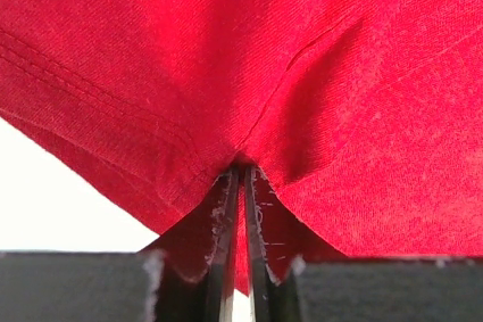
How far is the cloth @ <252, 19> from the end effector fingertips, in mm? 62mm
